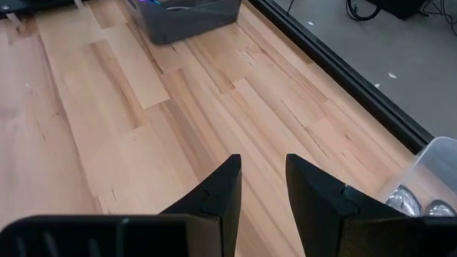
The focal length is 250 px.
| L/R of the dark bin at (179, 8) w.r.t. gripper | left |
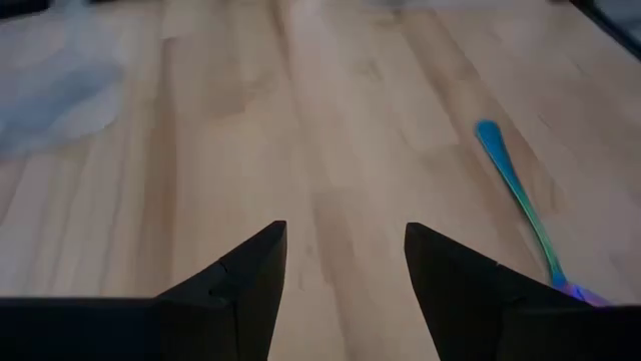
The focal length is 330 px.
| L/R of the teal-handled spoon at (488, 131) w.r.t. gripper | right |
